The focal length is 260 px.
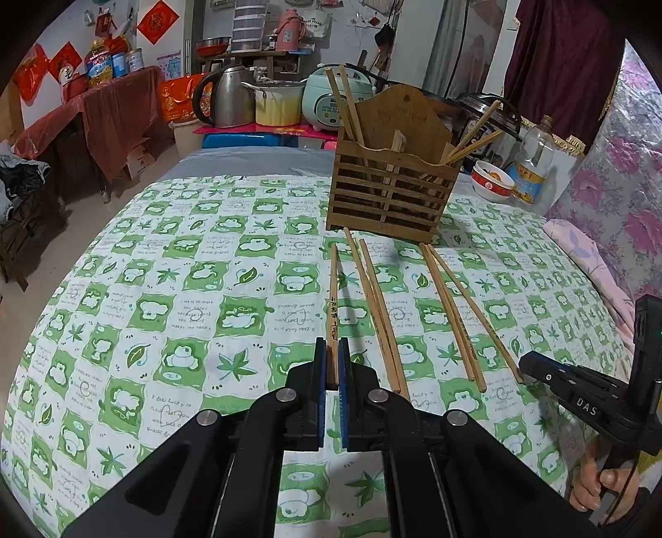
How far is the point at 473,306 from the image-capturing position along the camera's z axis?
0.258 metres

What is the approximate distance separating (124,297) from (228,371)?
14.4 centimetres

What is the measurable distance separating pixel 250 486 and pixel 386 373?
167 mm

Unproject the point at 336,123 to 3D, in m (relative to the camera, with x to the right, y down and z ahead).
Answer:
(0.011, -0.453, 0.631)

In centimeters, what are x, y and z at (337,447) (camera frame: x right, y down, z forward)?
(0.4, 11.1, 14.5)

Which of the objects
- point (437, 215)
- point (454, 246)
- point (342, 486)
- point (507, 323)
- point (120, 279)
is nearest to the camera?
point (342, 486)

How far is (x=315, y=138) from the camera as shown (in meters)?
0.661

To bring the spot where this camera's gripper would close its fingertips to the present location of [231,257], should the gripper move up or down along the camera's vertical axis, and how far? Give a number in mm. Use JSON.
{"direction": "up", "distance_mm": 61}

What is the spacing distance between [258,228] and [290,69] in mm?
1806

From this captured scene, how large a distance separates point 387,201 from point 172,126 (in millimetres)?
1768

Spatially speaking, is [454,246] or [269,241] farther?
[454,246]

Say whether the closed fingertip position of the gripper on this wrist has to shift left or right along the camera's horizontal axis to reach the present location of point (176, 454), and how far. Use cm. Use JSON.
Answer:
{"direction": "left", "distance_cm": 4.0}

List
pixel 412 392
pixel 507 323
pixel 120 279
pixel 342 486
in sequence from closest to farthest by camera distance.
pixel 342 486 → pixel 412 392 → pixel 120 279 → pixel 507 323

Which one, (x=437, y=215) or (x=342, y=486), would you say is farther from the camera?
(x=437, y=215)

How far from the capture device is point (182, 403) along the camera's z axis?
0.476 feet

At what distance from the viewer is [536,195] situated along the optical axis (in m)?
0.513

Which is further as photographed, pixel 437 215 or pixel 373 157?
pixel 437 215

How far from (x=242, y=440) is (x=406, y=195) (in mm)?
288

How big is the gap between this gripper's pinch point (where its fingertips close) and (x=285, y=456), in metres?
0.084

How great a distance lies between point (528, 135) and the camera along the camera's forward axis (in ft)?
1.517

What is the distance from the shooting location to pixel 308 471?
0.131m

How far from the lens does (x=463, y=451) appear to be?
48 millimetres

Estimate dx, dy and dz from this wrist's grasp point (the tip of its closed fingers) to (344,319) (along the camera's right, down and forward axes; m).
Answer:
(0.011, -0.002, 0.093)

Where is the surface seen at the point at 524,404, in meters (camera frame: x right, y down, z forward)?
(0.187, 0.119, 0.173)

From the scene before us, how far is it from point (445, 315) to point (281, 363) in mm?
168

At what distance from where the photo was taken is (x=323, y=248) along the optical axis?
0.285 meters

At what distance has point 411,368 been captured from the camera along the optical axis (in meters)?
0.197
